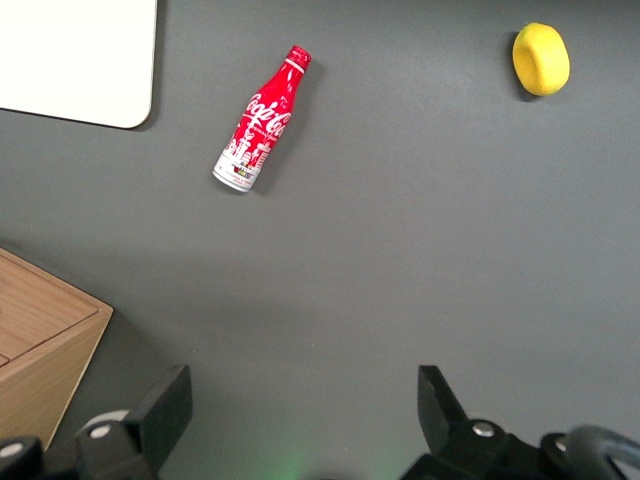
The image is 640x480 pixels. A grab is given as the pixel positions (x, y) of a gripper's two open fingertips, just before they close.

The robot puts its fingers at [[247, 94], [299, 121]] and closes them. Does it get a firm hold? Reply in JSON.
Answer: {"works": true}

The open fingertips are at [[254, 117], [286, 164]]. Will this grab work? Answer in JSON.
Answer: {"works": false, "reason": "finger_hits_object"}

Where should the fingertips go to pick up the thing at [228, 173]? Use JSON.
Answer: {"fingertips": [[243, 104], [291, 135]]}

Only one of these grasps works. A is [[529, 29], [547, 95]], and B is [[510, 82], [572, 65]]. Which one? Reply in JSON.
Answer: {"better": "B", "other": "slips"}

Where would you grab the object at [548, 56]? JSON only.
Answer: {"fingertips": [[507, 82], [570, 40]]}

